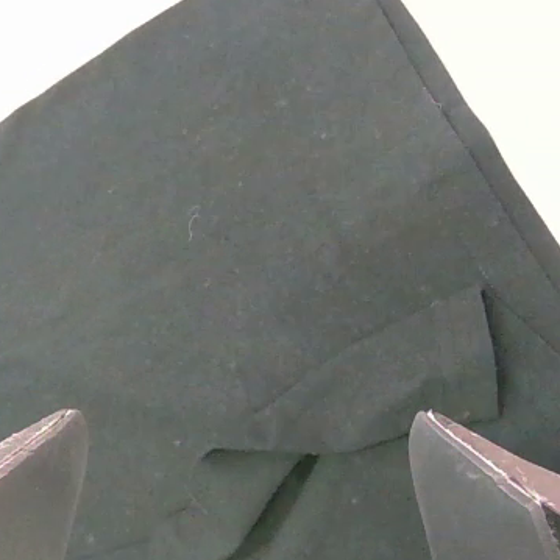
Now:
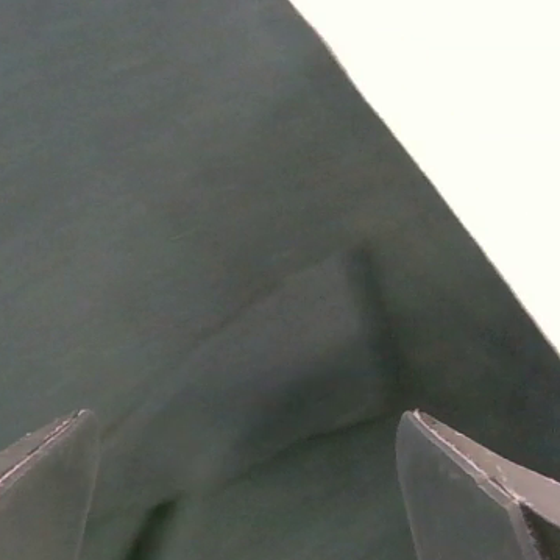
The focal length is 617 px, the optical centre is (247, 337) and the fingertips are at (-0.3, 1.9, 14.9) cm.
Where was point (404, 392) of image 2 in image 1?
[507, 406]
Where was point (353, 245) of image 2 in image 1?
[484, 287]
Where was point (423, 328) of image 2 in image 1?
[531, 358]
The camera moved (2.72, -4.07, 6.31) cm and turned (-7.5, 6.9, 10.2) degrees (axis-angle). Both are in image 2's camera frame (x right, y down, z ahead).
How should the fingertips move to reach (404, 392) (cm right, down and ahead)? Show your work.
Same point in image 1: (507, 406)
Lens distortion: small
With the camera's turn undone = (507, 406) rotated by (7.5, -6.9, -10.2) degrees = (424, 285)
Disparity in y = 285 − 392 = -107 px
Pixels from centre = 285 − 337 = -52 px
Depth = (focal length × move down − pixels from centre × move ahead) ÷ disparity = (617 × (-4.07) − (-52) × 6.31) ÷ (-107) = (-2511.19 − (-328.12)) ÷ (-107) = -2183.07 ÷ (-107) = 20.4 cm
Right of the camera = (x − centre x) × depth ÷ focal length = (404 − 247) × 20.4 ÷ 617 = 5.2 cm
Down from the camera = (y − centre y) × depth ÷ focal length = (392 − 337) × 20.4 ÷ 617 = 1.8 cm
Offset = (right, down, depth) − fingertips = (5.2, 1.8, 20.4) − (-0.3, 1.9, 14.9) = (5.5, -0.1, 5.5) cm
Between the fingers? no
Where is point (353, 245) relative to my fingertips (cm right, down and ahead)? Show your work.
Same point in image 1: (484, 287)
Lens distortion: small
With the camera's turn undone = (484, 287) rotated by (7.5, -6.9, -10.2) degrees = (387, 174)
Disparity in y = 174 − 245 = -71 px
Pixels from centre = 174 − 337 = -163 px
Depth = (focal length × move down − pixels from centre × move ahead) ÷ disparity = (617 × (-4.07) − (-163) × 6.31) ÷ (-71) = (-2511.19 − (-1028.53)) ÷ (-71) = -1482.66 ÷ (-71) = 20.9 cm
Right of the camera = (x − centre x) × depth ÷ focal length = (353 − 247) × 20.9 ÷ 617 = 3.6 cm
Down from the camera = (y − centre y) × depth ÷ focal length = (245 − 337) × 20.9 ÷ 617 = -3.1 cm
Offset = (right, down, depth) − fingertips = (3.6, -3.1, 20.9) − (-0.3, 1.9, 14.9) = (3.9, -5.0, 6.0) cm
Between the fingers? no
